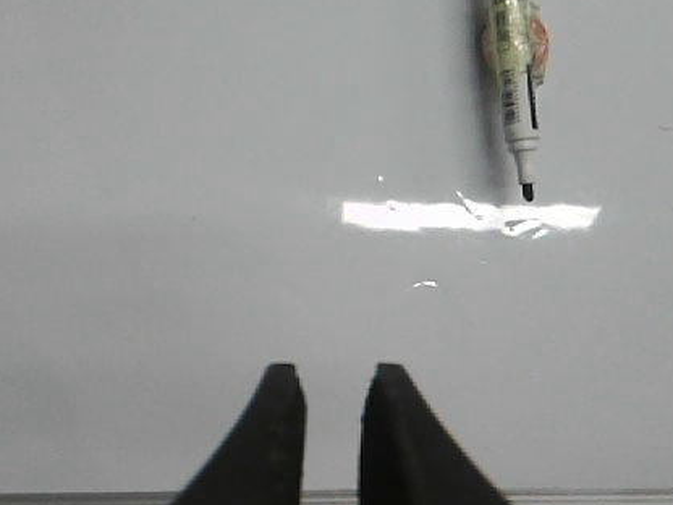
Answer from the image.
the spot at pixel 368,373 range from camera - 36 cm
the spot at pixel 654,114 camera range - 36 cm
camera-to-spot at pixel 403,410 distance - 10 cm
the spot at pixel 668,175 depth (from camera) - 36 cm
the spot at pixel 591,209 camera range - 36 cm
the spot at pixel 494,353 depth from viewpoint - 36 cm
